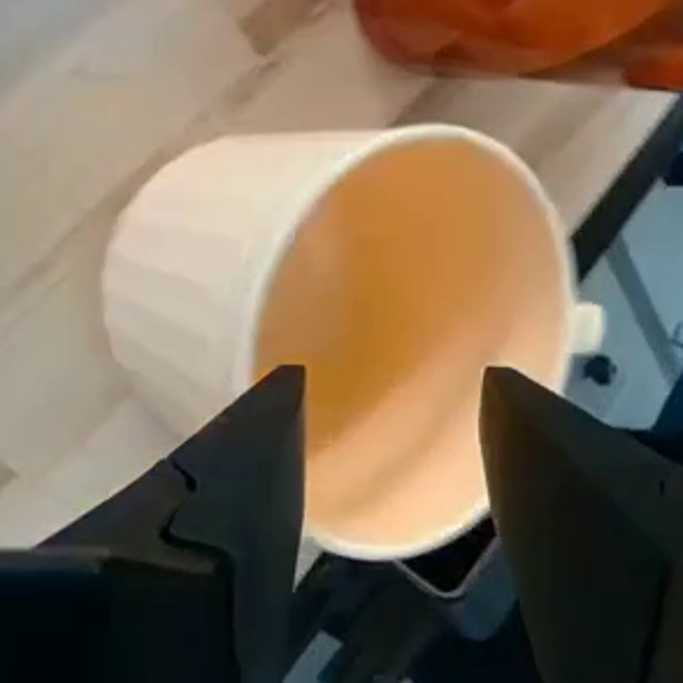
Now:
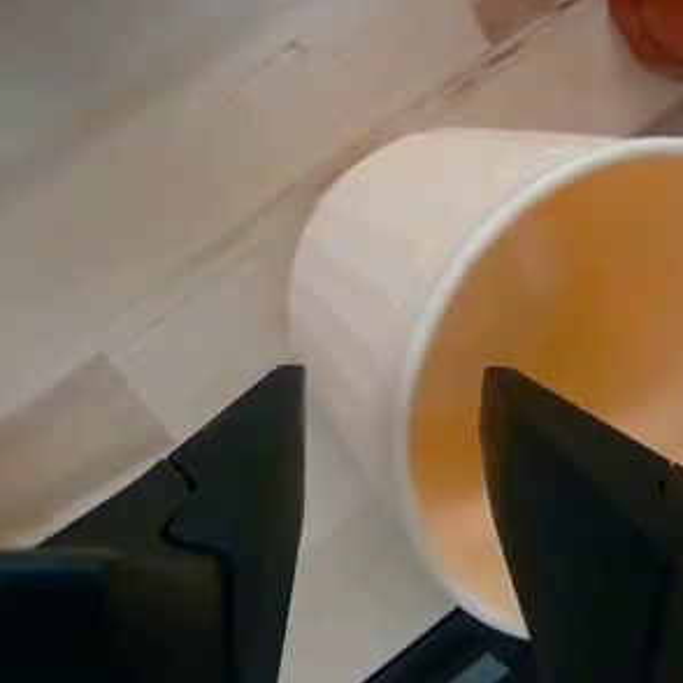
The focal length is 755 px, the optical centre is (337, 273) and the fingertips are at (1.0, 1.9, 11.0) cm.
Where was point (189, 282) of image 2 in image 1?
[5, 315]
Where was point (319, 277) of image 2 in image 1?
[137, 289]
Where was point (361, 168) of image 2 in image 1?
[155, 183]
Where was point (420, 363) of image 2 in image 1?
[250, 352]
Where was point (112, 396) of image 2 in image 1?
out of view
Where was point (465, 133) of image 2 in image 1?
[249, 139]
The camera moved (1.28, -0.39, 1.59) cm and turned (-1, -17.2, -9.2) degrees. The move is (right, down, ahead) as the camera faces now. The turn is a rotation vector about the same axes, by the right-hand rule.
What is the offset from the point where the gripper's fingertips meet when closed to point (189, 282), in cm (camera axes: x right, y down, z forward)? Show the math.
Same point in image 1: (5, 315)
Lens distortion: small
With the camera's turn undone = (5, 315) rotated by (1, 17.2, 9.2) degrees = (249, 267)
Parallax in x = 249 - 189 = 60 px
Pixels from centre = 249 - 337 = -88 px
Depth = (focal length * move right - pixels from centre * move ahead) / parallax = (755 * 1.28 - (-88) * 1.59) / 60 = (966.4 - (-139.92)) / 60 = 1106.32 / 60 = 18.4 cm
Right of the camera = (x - centre x) * depth / focal length = (189 - 337) * 18.4 / 755 = -3.6 cm
Down from the camera = (y - centre y) * depth / focal length = (282 - 273) * 18.4 / 755 = 0.2 cm
From the fingertips = (right, down, depth) - fingertips = (-3.6, 0.2, 18.4) - (1.0, 1.9, 11.0) = (-4.6, -1.7, 7.4) cm
Between the fingers? no
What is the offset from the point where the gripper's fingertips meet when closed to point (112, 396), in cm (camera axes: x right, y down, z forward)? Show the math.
Same point in image 1: out of view, so can't triangulate
Depth by eye ~ 19.2 cm
Right of the camera = (x - centre x) * depth / focal length = (112 - 337) * 19.2 / 755 = -5.7 cm
Down from the camera = (y - centre y) * depth / focal length = (396 - 273) * 19.2 / 755 = 3.1 cm
From the fingertips = (right, down, depth) - fingertips = (-5.7, 3.1, 19.2) - (1.0, 1.9, 11.0) = (-6.7, 1.2, 8.2) cm
Between the fingers? no
